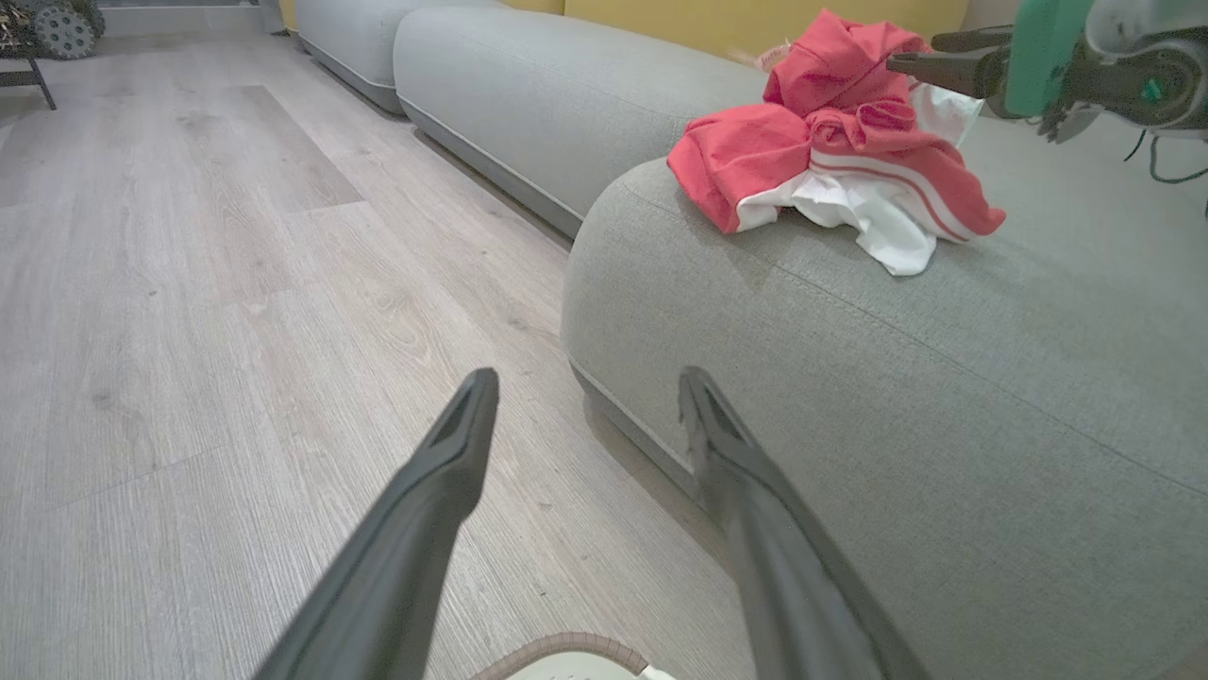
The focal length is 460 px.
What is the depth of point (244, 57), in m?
2.112
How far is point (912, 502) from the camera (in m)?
0.311
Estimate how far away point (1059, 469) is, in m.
0.264
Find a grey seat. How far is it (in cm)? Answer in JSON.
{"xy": [850, 377], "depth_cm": 32.6}
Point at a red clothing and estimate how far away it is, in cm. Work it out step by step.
Location: (830, 152)
Opposite edges: (769, 71), (927, 261)
Apparent span = √((927 - 769)² + (261 - 71)²) = 247 px
Physical span ≈ 20.7 cm
Distance = focal length · physical span / apparent span = 460 · 20.7 / 247 = 38.6 cm
